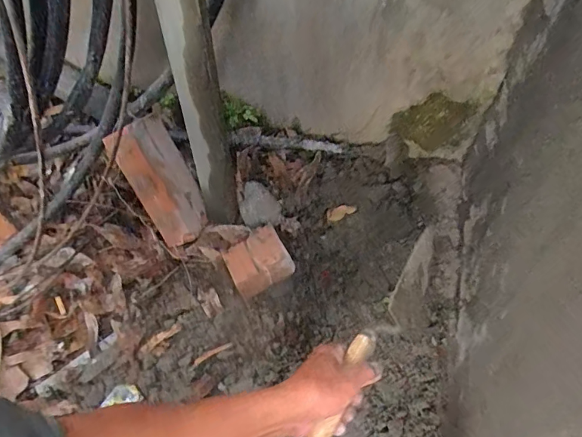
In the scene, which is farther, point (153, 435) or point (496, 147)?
point (496, 147)

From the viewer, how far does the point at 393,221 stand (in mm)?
824

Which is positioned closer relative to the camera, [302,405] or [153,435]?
[153,435]

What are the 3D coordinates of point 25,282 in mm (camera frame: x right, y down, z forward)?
(-462, 111, 804)

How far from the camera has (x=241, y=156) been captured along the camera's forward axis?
834 mm

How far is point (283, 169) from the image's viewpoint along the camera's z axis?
0.833 m

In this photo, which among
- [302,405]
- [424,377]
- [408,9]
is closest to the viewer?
[302,405]

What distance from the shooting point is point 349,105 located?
79.2 cm

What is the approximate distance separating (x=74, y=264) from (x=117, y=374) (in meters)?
0.223

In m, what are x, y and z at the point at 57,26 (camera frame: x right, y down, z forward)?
(-0.248, -0.203, 0.490)

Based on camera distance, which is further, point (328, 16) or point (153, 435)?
point (328, 16)

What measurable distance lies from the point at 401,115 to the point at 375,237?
21.2 centimetres

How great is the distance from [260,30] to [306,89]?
131 mm

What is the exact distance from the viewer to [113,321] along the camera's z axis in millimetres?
738

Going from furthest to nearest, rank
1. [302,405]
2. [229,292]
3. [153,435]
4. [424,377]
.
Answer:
[229,292] > [424,377] > [302,405] > [153,435]

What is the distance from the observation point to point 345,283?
769mm

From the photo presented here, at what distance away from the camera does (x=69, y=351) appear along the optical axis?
729 mm

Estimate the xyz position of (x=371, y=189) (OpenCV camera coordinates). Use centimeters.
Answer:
(14.8, -5.3, 84.4)

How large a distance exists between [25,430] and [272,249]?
42.3 cm

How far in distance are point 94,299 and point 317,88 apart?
523 mm

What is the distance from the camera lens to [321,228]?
810 mm

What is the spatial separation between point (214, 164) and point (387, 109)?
30.1cm

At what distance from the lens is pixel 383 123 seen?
0.797 meters
